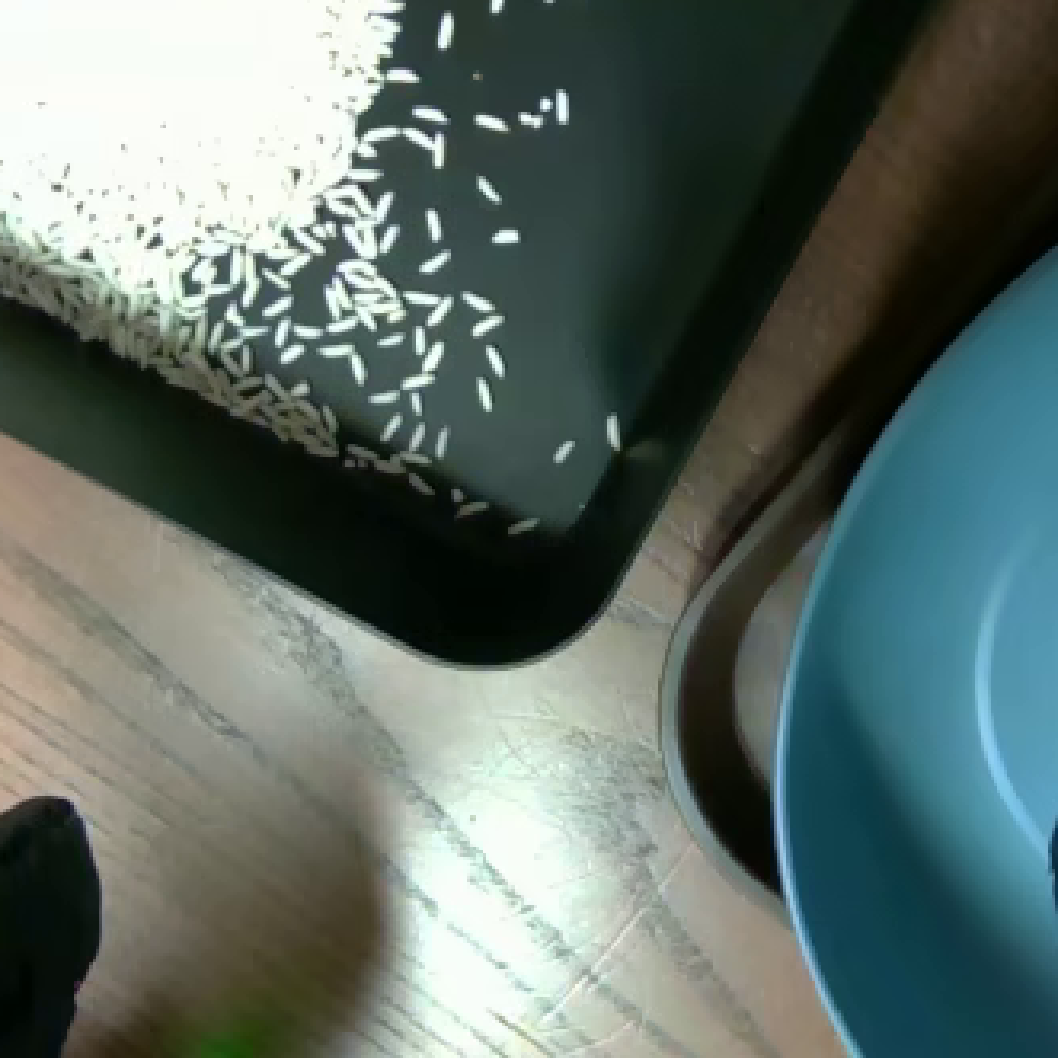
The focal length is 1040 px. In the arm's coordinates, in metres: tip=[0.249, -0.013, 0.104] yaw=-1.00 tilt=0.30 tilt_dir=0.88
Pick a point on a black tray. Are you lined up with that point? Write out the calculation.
Black tray: pixel (739, 23)
Spot straight below the gripper: (605, 603)
Gap right in the image ≈ 0.020 m
Gap up in the image ≈ 0.099 m
Image right, in the arm's axes = (cos(yaw), sin(yaw)) = (cos(-1.00), sin(-1.00)) = (0.540, -0.841)
Image up, in the arm's axes = (-sin(yaw), cos(yaw)) = (0.841, 0.540)
Move = gap right · image right + gap up · image up = 0.020 · (0.540, -0.841) + 0.099 · (0.841, 0.540) = (0.094, 0.037) m
Target = tip + move = (0.249, -0.013) + (0.094, 0.037) = (0.343, 0.024) m
Distance to move = √(0.094² + 0.037²) = 0.101 m
Lined up (within 0.02 m)? 0.101 ≥ 0.02, so no
